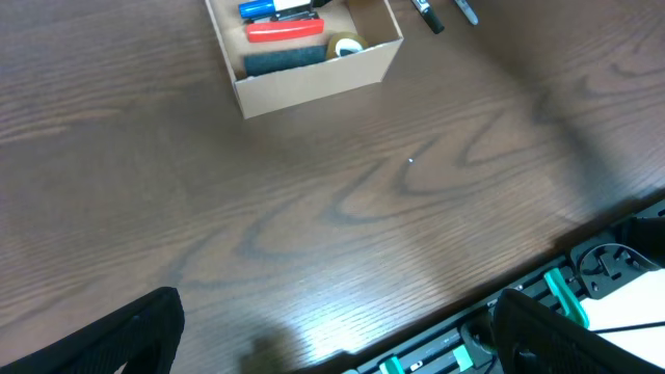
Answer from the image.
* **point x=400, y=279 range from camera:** 41.7 centimeters.
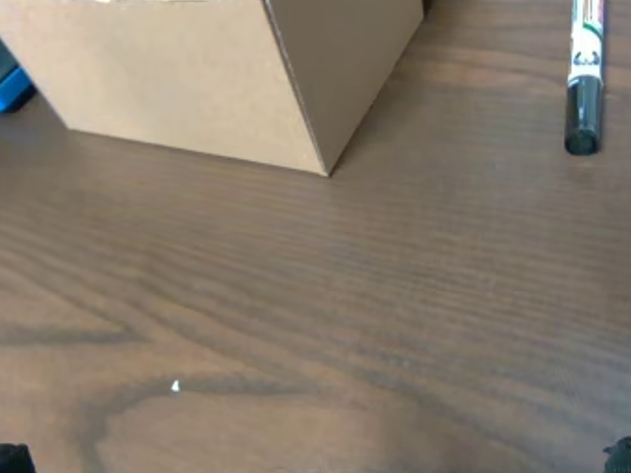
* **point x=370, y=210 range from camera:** 27.9 centimeters.
